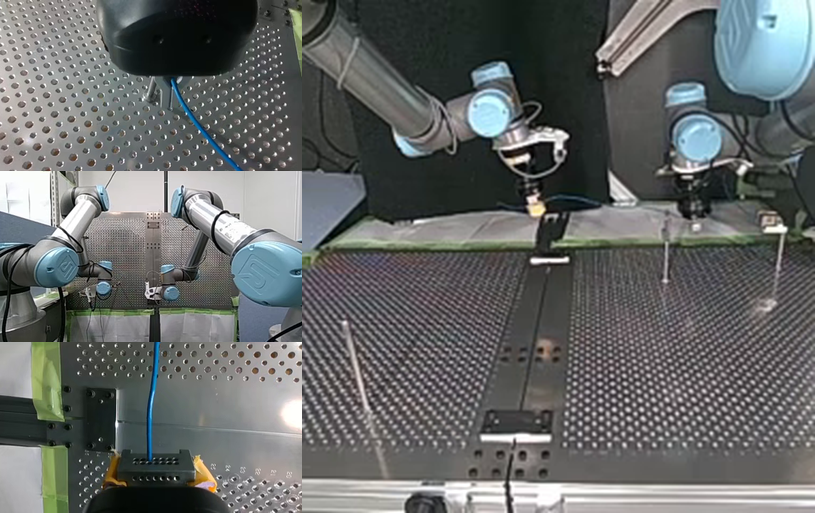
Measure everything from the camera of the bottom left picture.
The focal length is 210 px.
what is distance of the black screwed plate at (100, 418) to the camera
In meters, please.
0.331 m
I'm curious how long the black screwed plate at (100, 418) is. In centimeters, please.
9.6 cm
